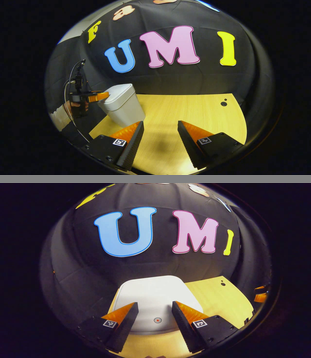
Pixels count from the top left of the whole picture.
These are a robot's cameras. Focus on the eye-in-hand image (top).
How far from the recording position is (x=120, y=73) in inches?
27.55

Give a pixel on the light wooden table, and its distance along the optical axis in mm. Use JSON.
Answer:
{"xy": [189, 109], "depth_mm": 519}

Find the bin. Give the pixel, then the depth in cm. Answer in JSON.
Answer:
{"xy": [122, 107], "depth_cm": 38.4}

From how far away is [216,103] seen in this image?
0.487 metres

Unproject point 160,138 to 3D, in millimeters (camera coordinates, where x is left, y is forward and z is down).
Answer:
(-27, 364, 326)

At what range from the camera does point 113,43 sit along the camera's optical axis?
49.2 centimetres

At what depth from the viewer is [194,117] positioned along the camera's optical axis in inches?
17.48

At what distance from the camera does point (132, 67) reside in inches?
24.98

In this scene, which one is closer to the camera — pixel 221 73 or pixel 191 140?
pixel 191 140

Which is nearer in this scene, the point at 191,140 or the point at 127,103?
the point at 191,140

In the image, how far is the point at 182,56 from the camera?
465 mm

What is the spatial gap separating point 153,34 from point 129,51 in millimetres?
248

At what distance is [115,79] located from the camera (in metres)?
0.760

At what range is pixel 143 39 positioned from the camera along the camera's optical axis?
1.485 feet

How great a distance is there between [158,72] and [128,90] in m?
0.303

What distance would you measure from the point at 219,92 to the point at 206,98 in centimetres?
15.0

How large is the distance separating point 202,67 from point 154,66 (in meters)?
0.363

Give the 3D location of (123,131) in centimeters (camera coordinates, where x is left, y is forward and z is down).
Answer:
(5.3, 10.0, 7.7)

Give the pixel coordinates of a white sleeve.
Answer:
[58,116]

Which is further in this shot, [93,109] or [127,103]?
[93,109]
